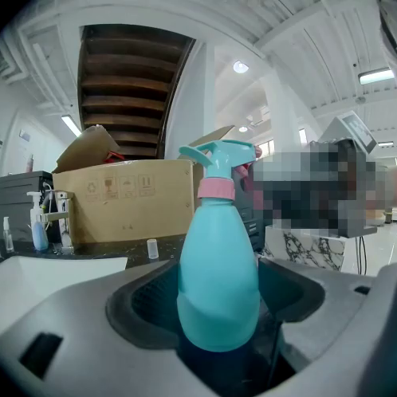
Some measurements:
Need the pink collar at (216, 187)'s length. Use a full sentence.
The actual length of the pink collar at (216, 187) is close to 2.6 cm.
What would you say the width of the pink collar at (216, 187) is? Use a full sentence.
The width across the pink collar at (216, 187) works out to 1.4 cm.
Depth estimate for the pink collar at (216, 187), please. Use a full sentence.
In this image, the depth of the pink collar at (216, 187) is roughly 8.1 cm.
